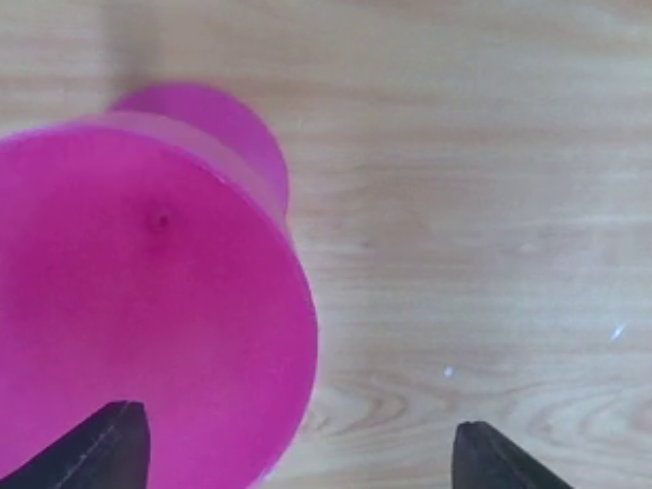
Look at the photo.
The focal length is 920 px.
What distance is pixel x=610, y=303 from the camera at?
0.341 m

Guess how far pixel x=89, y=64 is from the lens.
0.314 m

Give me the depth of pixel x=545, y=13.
0.316 m

